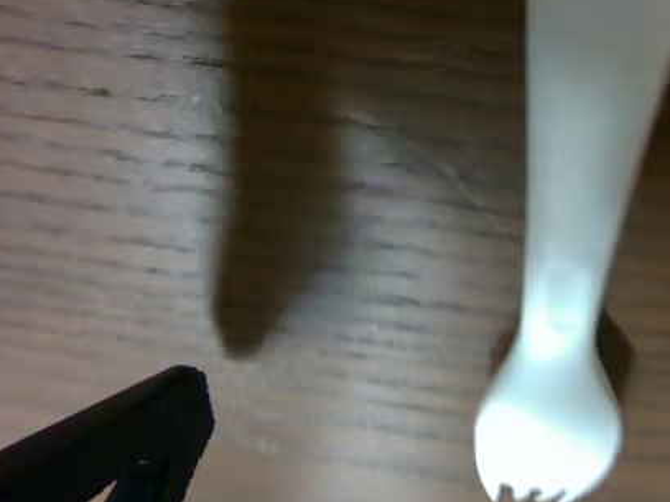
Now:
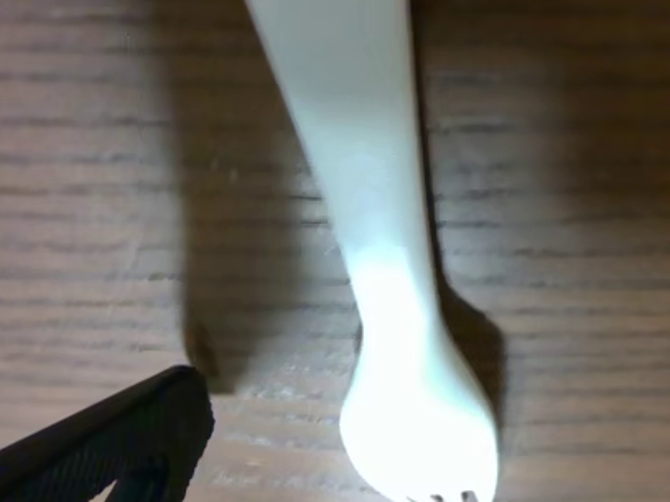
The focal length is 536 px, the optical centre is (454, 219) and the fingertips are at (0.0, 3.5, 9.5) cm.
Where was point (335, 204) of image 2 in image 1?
[536, 214]
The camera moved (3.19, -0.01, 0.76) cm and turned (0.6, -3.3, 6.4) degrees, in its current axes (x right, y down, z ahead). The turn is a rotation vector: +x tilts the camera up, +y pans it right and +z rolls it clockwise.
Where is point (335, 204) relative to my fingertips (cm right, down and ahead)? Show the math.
Same point in image 1: (536, 214)
Lens distortion: small
With the camera's turn undone = (536, 214) rotated by (-0.6, 3.3, -6.4) degrees = (567, 209)
Shift in x = 567 - 335 = 232 px
Pixels from centre = 567 - 454 = 113 px
Depth = (focal length × move right - pixels from centre × move ahead) / shift = (536 × 3.19 - 113 × 0.76) / 232 = (1709.84 - 85.88) / 232 = 1623.96 / 232 = 7.0 cm
Right of the camera = (x - centre x) × depth / focal length = (335 - 454) × 7.0 / 536 = -1.6 cm
Down from the camera = (y - centre y) × depth / focal length = (204 - 219) × 7.0 / 536 = -0.2 cm
Offset = (right, down, depth) - fingertips = (-1.6, -0.2, 7.0) - (0.0, 3.5, 9.5) = (-1.6, -3.7, -2.5) cm
Between the fingers? no
